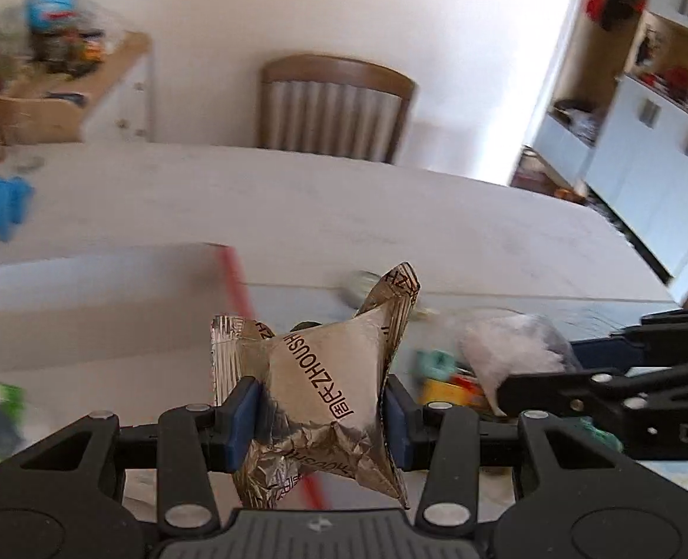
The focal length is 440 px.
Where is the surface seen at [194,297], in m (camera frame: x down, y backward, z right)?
(0.014, -0.317, -0.112)

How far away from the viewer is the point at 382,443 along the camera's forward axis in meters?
0.125

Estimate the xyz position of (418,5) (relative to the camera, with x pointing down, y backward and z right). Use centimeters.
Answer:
(-79.0, -108.4, 22.6)

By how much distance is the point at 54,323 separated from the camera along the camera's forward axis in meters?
0.280

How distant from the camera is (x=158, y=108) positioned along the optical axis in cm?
114.5

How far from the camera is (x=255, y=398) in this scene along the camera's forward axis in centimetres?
12.7

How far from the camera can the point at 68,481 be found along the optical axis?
59 mm

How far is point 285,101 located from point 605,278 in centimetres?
93.0

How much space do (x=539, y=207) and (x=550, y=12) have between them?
2.983 feet

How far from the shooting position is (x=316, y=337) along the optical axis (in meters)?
0.143

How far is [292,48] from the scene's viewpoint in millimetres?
1118

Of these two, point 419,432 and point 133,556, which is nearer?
point 133,556

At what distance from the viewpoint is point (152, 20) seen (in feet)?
3.177

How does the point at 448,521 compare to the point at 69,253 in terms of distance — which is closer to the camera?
the point at 448,521

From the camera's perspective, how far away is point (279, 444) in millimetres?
125

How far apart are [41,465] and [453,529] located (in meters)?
0.076

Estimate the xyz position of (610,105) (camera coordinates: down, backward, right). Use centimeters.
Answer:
(-106.4, -220.1, 165.7)

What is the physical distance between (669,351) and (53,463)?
0.236 m

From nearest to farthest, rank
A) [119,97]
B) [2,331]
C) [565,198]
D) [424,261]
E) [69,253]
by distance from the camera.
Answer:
[2,331]
[69,253]
[424,261]
[119,97]
[565,198]

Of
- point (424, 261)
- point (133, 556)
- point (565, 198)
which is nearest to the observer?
point (133, 556)

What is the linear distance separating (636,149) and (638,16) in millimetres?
1036

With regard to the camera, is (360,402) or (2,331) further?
(2,331)

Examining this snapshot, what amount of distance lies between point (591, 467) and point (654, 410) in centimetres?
6.4
